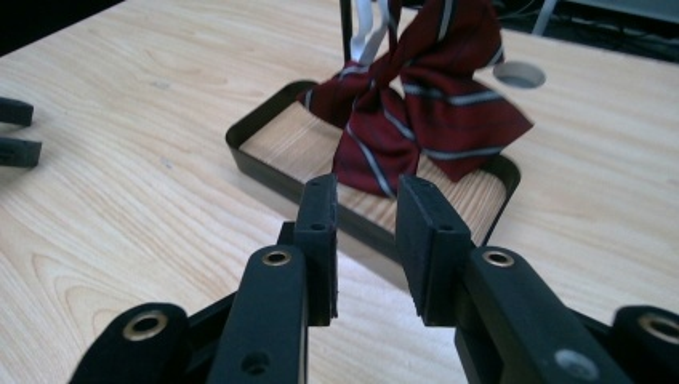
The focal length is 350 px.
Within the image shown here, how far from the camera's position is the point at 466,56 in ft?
0.618

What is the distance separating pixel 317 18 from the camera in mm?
441

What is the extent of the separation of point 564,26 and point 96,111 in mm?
1937

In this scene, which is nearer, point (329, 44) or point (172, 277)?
point (172, 277)

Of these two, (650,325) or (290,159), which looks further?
(290,159)

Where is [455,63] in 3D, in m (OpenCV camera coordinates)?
(0.065, -0.071, 0.192)

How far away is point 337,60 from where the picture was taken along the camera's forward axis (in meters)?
0.377

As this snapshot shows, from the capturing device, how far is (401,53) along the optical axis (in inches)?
7.57

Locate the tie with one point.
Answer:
[433,112]

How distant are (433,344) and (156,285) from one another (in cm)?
17.2

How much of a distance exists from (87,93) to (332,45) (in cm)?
26.9

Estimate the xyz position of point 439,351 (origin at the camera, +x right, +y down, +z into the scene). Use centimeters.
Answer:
(5.4, 8.6, 18.8)

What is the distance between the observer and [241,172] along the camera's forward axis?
0.279 metres

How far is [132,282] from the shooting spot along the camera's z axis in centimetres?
22.3

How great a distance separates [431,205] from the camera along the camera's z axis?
0.279ft

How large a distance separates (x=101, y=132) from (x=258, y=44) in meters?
0.194

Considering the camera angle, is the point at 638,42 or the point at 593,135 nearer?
the point at 593,135

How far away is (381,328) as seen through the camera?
0.645ft
